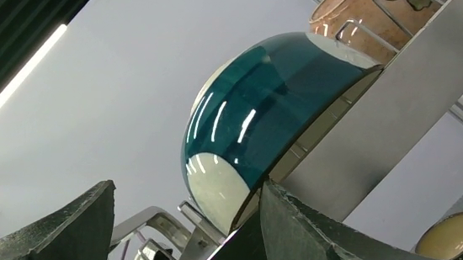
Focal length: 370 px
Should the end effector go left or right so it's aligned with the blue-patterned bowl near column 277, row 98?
right

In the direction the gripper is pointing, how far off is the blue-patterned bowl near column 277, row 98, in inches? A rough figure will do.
1

